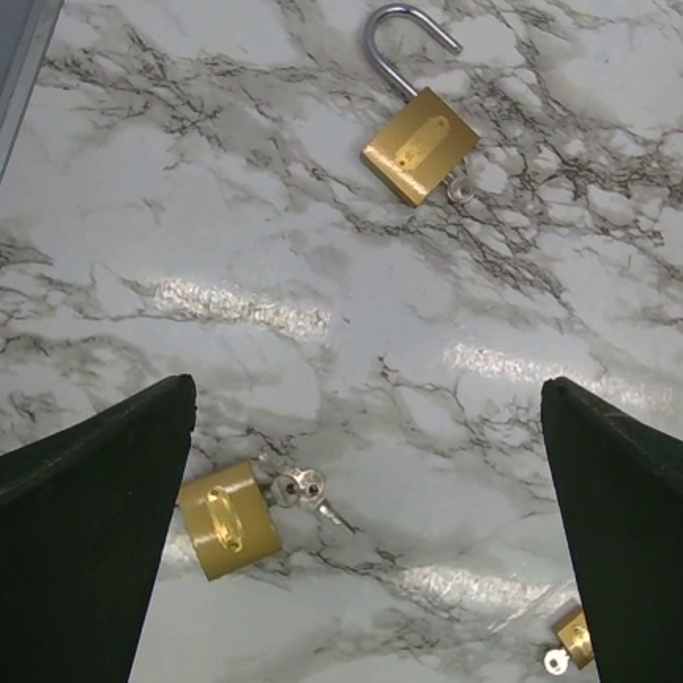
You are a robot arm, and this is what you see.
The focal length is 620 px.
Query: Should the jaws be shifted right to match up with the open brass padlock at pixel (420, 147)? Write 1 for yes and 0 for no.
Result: 1
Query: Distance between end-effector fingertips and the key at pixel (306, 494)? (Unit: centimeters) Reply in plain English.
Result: Distance is 25.0 cm.
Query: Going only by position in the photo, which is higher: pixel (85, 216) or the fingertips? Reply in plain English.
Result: In the photo, pixel (85, 216) appears higher than the fingertips.
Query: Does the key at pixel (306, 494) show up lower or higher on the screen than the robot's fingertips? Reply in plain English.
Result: In the image, the key at pixel (306, 494) appears lower than the robot's fingertips.
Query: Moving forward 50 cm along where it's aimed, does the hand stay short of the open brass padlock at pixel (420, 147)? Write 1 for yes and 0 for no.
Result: 0
